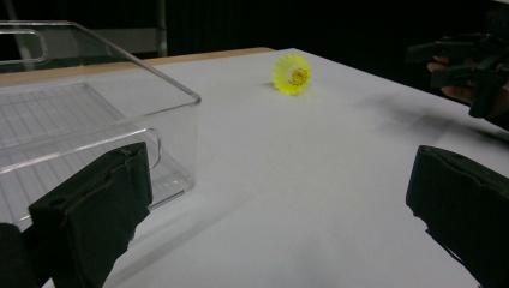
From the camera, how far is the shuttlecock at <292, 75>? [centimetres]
Approximately 42.1 centimetres
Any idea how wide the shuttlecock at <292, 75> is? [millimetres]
Approximately 63 millimetres
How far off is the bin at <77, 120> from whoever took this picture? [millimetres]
Approximately 261 millimetres
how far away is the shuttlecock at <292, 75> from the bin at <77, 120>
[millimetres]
Approximately 302 millimetres
